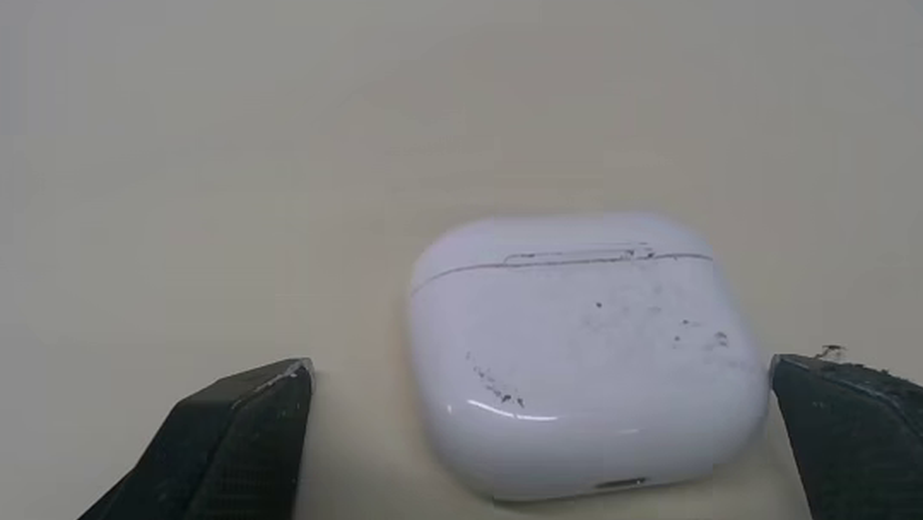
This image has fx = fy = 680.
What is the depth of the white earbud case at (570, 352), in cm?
9.7
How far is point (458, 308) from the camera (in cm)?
9.3
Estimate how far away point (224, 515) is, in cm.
6.7
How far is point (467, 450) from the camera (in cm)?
8.6
